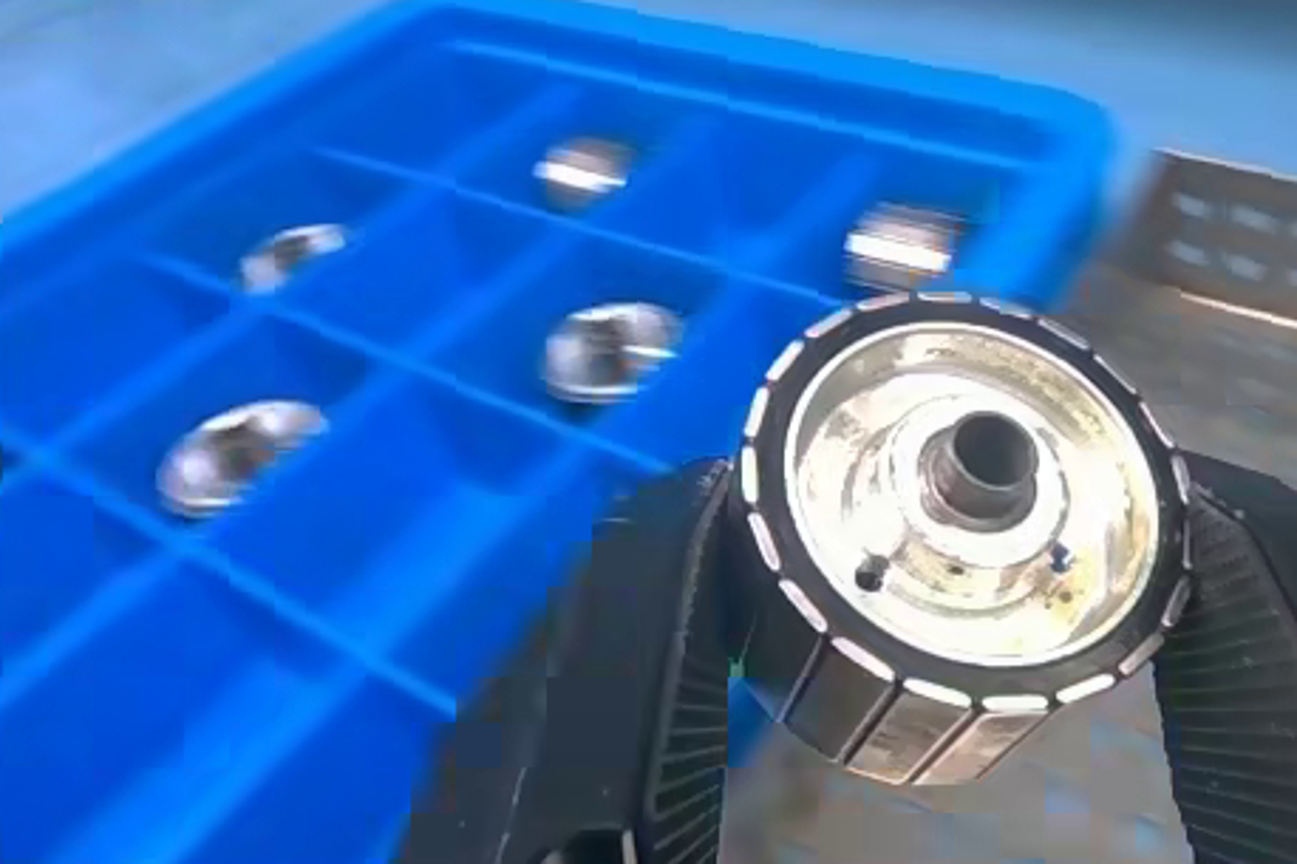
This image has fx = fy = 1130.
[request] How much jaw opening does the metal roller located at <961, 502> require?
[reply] 3.6 centimetres or so.
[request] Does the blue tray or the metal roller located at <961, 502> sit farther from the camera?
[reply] The more distant is the blue tray.
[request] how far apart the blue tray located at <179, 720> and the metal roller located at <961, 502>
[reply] I'd say 19.7 centimetres.
